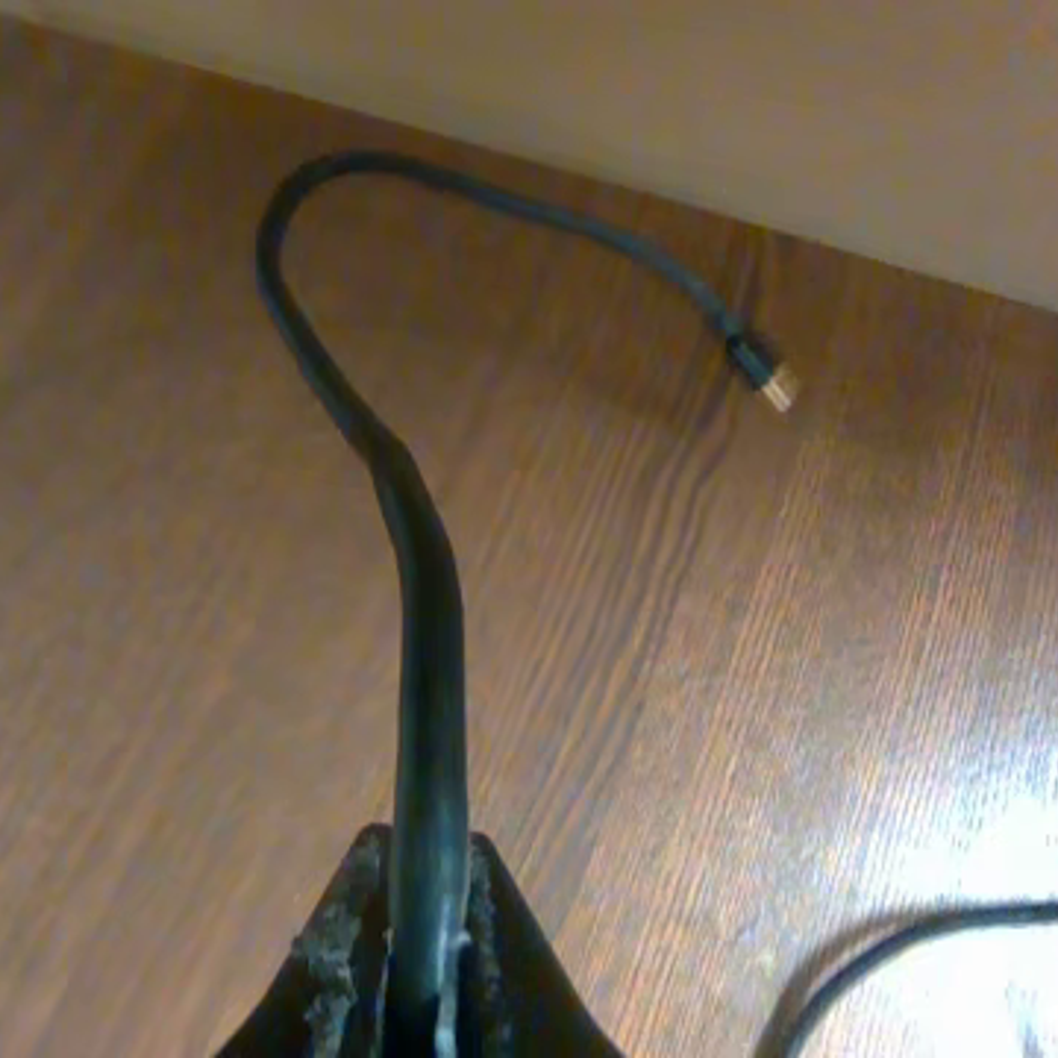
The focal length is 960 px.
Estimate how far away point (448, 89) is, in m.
0.40
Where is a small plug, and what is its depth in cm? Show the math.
Location: (753, 354)
Opposite edges: (731, 335), (796, 399)
Apparent span = √((796 − 731)² + (399 − 335)²) = 91 px
Real span ≈ 3.5 cm
Depth = focal length × real span / apparent span = 960 × 3.5 / 91 = 36.9 cm
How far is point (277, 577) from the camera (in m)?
0.34
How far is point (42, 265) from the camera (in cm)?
40.0
